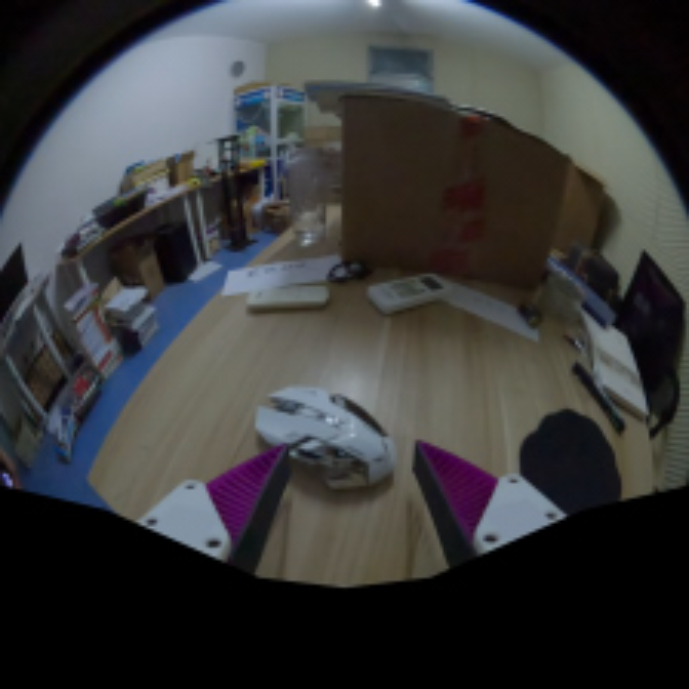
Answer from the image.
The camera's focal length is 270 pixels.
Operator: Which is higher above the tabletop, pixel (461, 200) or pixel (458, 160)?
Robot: It's pixel (458, 160).
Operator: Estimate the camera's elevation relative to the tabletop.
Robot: The camera is at 22.2 centimetres.
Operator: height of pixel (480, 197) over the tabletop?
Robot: It's 16.0 centimetres up.
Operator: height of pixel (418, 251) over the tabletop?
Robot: It's 4.2 centimetres up.
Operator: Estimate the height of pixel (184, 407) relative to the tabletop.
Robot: Its height is 0.0 centimetres.
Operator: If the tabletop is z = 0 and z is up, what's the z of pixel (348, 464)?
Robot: Its height is 2.7 centimetres.
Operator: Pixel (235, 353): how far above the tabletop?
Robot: Its height is 0.0 centimetres.
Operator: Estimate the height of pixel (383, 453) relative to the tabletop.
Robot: It's 2.8 centimetres up.
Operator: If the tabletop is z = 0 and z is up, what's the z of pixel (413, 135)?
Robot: It's 24.5 centimetres up.
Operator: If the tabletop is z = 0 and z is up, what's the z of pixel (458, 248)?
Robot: Its height is 5.9 centimetres.
